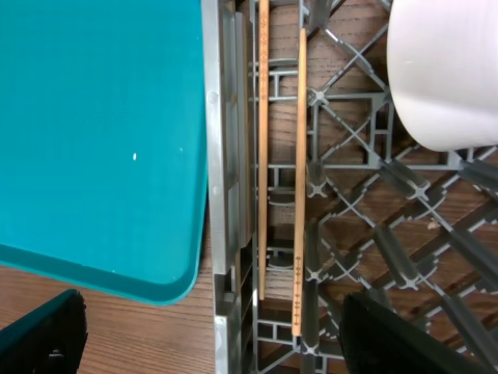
[request] Is the gripper going to be short of the white cup @ x=467, y=45 even after moving 49mm in the direction it points?
[reply] Yes
[request] Given the gripper's current pointing direction, how far ahead of the fingertips is the teal plastic tray @ x=45, y=177? A rough figure will do. Reply in plain English.
[reply] Around 251mm to go.
[request] Does the end effector need a leftward or rightward shift to align with the teal plastic tray @ x=45, y=177? Reply in plain English.
[reply] Left!
[request] To have my jaws aim straight at the white cup @ x=467, y=45, which way in my camera view: up or down? Reply in plain English.
[reply] Nudge it up.
[request] What lateral correction lines the TCP up with the white cup @ x=467, y=45? A rough figure will do. Reply in plain English.
[reply] Just about 108mm right.
